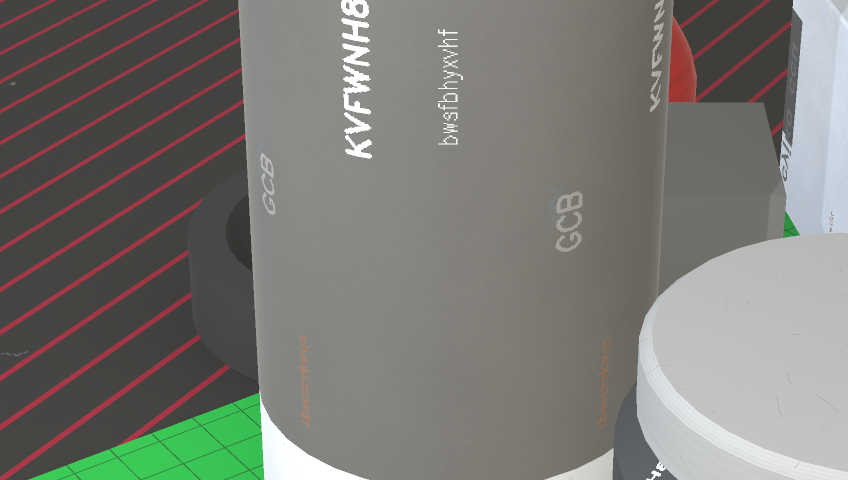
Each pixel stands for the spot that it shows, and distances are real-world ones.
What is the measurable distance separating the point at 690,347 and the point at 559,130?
0.254 ft

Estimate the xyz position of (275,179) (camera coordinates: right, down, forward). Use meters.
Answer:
(-0.030, -0.012, 0.436)

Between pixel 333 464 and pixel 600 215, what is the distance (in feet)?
0.26

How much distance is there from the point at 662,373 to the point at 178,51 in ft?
1.40

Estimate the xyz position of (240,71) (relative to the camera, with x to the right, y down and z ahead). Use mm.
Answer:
(-61, -56, 728)

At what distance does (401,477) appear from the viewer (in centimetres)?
45.1

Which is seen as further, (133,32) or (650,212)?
(133,32)

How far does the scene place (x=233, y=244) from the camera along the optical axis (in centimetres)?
59.5

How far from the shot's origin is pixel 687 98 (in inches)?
24.51

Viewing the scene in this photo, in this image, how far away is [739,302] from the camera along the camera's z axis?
14.23 inches

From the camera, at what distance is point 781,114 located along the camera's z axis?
697 mm

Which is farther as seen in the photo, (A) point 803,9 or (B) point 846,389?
(A) point 803,9

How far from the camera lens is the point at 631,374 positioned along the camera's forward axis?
460 mm

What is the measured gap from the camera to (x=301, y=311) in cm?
44.5

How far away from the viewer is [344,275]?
43.3 centimetres

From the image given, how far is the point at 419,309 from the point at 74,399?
0.16 meters

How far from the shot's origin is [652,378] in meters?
0.34

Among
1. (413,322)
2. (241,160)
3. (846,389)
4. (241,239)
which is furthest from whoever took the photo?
(241,160)

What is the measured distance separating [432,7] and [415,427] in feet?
0.30

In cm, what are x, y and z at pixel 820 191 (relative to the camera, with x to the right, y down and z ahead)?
(10.9, -1.3, 60.1)

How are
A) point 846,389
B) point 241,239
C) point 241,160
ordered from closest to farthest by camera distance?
point 846,389 < point 241,239 < point 241,160

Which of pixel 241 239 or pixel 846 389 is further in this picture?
pixel 241 239

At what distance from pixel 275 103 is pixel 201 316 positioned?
15.6 centimetres
